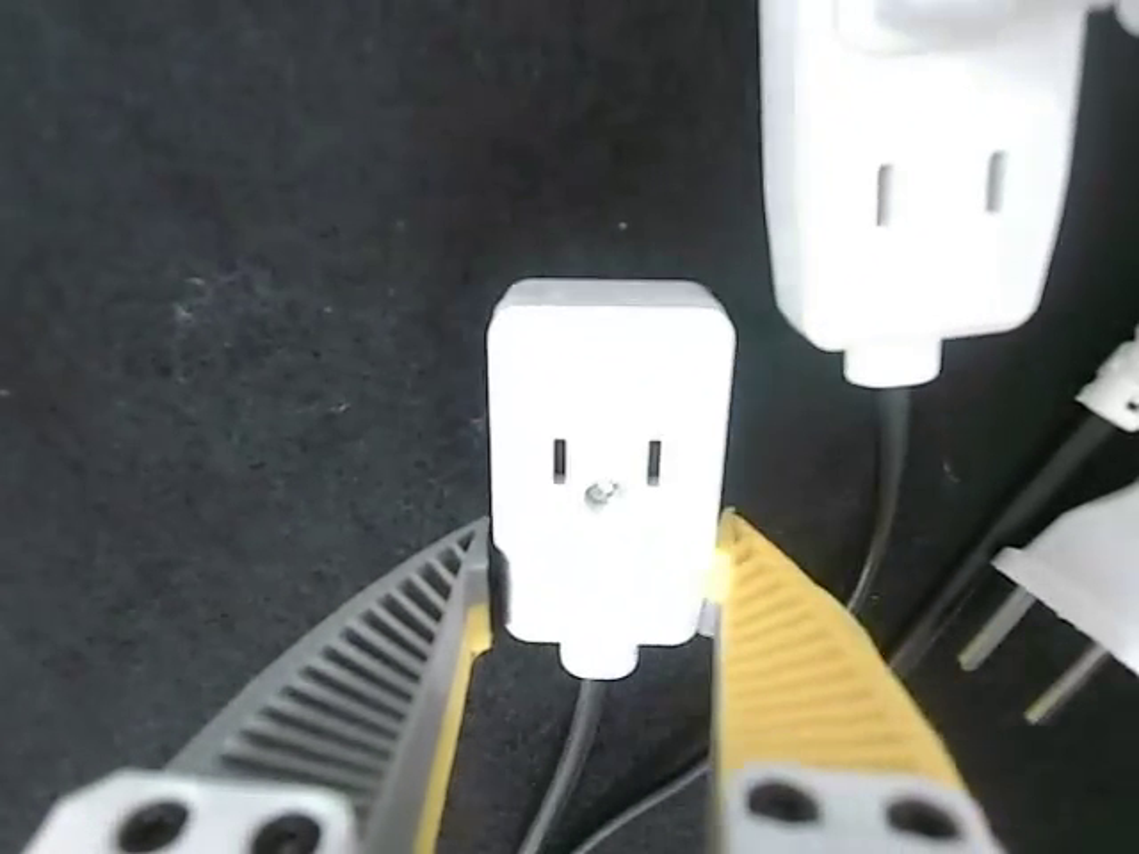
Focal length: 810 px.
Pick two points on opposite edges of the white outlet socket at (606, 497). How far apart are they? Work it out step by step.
Physical size ≈ 5.5 cm
Opposite edges: (601, 680), (612, 280)
Size in pixels = √((612 − 601)² + (680 − 280)²) = 400 px
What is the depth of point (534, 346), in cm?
9.2
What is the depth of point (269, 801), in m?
0.072
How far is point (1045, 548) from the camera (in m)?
0.115
